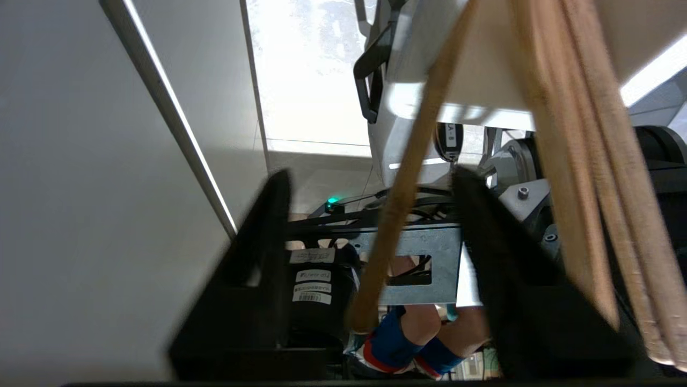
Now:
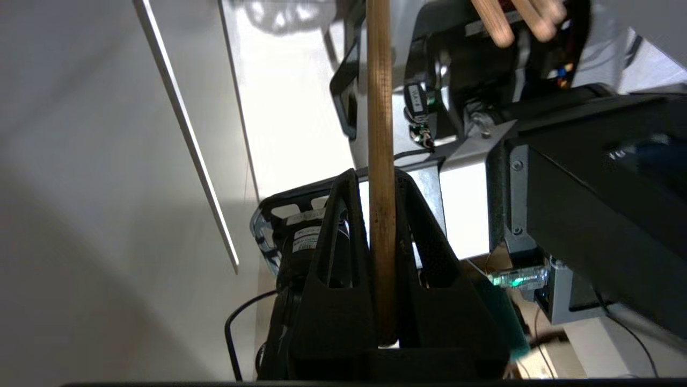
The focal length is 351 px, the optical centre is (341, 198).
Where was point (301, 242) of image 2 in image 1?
[302, 289]
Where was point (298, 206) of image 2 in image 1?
[303, 241]
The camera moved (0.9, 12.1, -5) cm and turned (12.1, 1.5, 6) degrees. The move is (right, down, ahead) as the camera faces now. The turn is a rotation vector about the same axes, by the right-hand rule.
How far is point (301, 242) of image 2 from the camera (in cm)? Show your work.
Match in image 1: (302, 289)
Lens distortion: small
Without the rotation = (302, 289) rotated by (-12.1, -1.5, -6) degrees = (304, 379)
Shift in y = 379 - 242 = 137 px
Pixels from centre = 379 - 198 = 181 px
Depth = (focal length * move down - pixels from centre * move ahead) / shift = (351 * 12.1 - 181 * (-5)) / 137 = (4247.1 - (-905)) / 137 = 5152.1 / 137 = 37.6 cm
